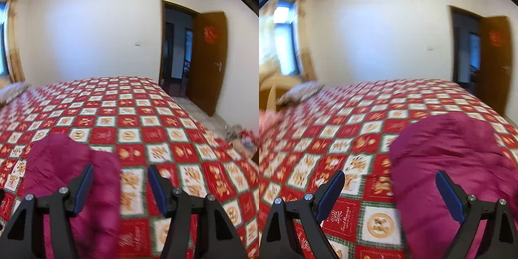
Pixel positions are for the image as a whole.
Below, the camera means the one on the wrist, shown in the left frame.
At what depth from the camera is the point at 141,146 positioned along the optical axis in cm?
41.2

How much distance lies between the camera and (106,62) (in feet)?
6.21

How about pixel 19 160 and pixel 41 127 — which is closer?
pixel 19 160

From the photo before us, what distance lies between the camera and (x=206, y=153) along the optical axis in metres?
0.38

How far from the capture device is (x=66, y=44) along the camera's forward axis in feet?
4.99

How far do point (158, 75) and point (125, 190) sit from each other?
7.560 ft

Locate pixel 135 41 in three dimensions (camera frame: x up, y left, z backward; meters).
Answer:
(1.538, -0.138, -1.723)

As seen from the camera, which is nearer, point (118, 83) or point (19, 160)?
point (19, 160)

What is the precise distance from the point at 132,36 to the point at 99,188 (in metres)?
2.25

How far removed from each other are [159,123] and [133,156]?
219 mm

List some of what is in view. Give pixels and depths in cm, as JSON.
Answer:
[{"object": "checked bedspread", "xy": [162, 127], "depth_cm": 49.8}]

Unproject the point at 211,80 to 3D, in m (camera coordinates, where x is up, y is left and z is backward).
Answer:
(0.882, -1.482, -1.705)

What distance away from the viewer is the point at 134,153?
15.24 inches

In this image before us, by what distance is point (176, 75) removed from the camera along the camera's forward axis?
3767 mm

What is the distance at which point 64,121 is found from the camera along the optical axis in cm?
51.2

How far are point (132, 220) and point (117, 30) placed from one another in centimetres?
231.9

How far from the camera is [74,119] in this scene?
0.53 metres

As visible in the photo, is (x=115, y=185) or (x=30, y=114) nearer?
(x=115, y=185)
